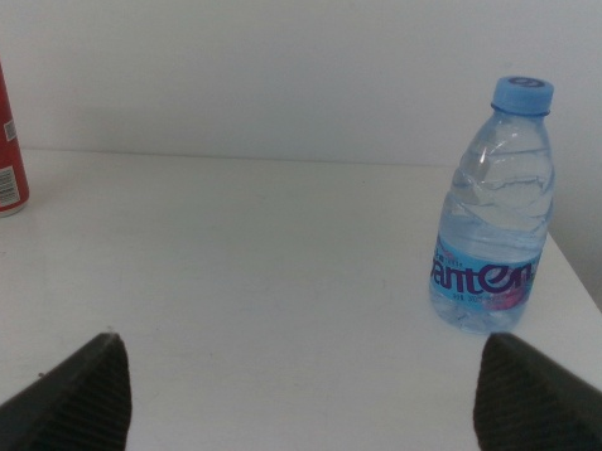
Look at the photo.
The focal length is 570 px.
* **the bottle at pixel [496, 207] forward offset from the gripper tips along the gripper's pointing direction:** 9.1 inches
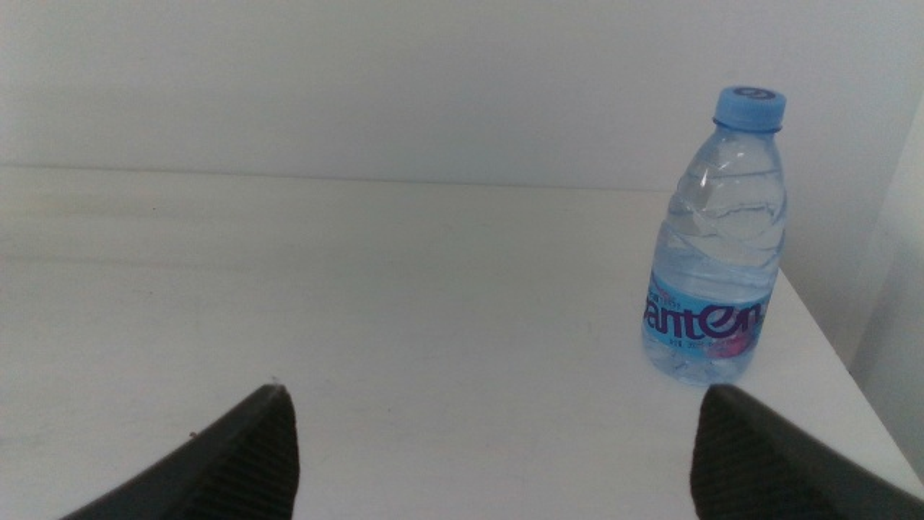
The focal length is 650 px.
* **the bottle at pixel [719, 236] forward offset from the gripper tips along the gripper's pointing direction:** 9.1 inches
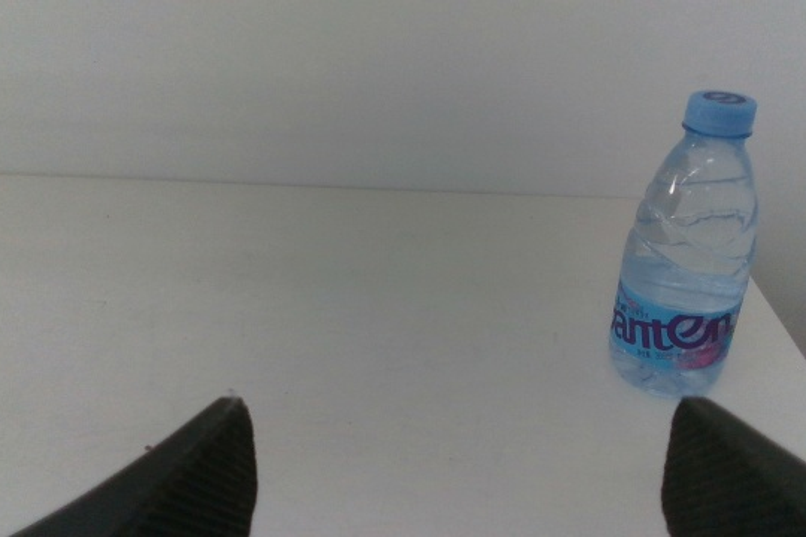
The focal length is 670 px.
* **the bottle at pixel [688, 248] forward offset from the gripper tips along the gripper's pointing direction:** 9.1 inches
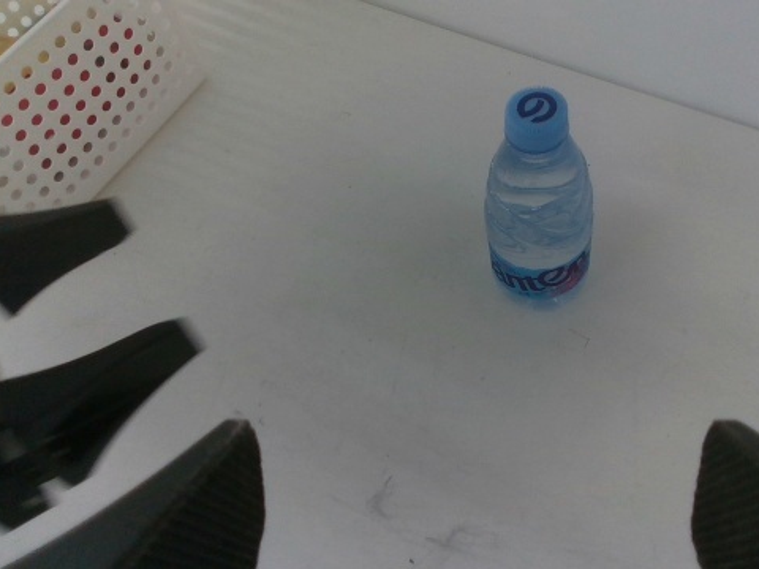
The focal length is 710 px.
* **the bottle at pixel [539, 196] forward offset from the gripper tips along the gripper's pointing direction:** 11.3 inches
